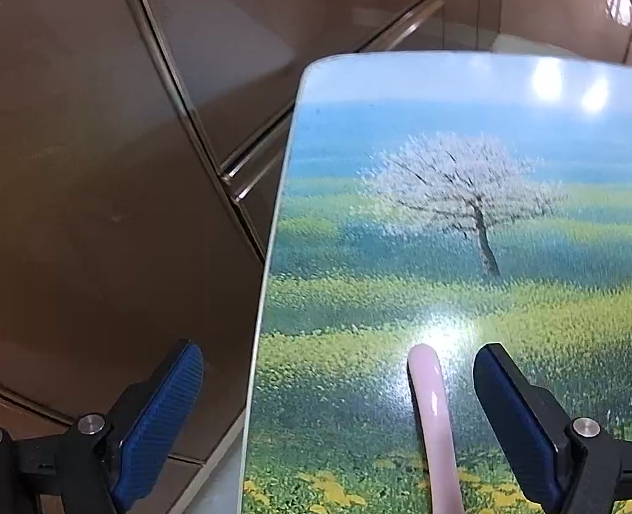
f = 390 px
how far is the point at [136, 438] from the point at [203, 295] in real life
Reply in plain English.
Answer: I get 31.4 cm.
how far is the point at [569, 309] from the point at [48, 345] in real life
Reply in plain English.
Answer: I get 34.5 cm.
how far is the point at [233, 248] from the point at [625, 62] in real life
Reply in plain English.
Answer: I get 129.4 cm.
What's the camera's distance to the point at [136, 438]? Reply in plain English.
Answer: It's 7.2 cm away.
